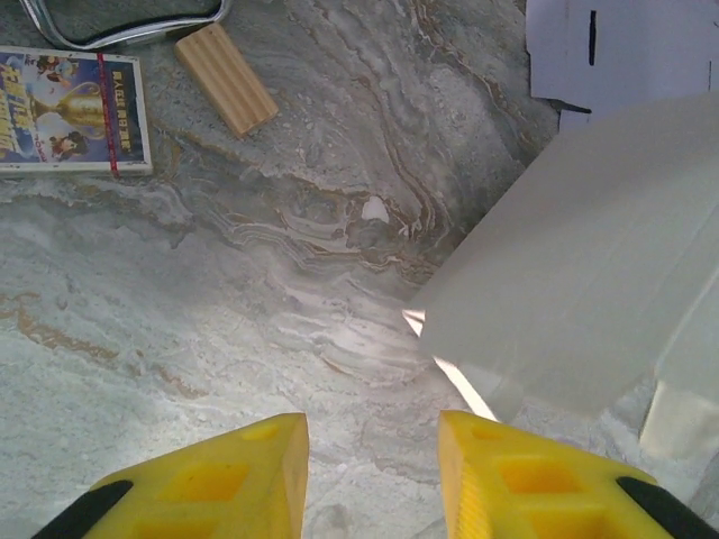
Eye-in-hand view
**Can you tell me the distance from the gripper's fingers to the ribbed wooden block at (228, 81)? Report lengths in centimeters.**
23

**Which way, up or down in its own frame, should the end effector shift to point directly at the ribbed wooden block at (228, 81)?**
up

